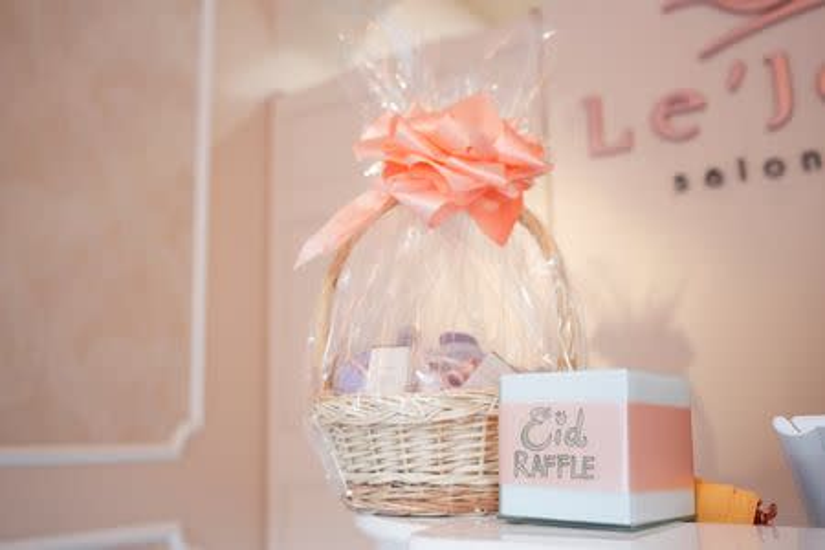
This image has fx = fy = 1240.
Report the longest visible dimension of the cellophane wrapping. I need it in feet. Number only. 2.0
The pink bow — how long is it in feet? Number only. 1.0
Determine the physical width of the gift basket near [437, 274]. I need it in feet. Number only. 1.1
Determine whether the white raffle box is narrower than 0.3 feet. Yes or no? No.
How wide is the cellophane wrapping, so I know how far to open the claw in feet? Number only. 0.9
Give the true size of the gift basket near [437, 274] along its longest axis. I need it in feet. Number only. 1.9
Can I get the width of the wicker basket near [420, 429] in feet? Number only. 1.2
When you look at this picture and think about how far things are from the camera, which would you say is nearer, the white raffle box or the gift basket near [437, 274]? white raffle box
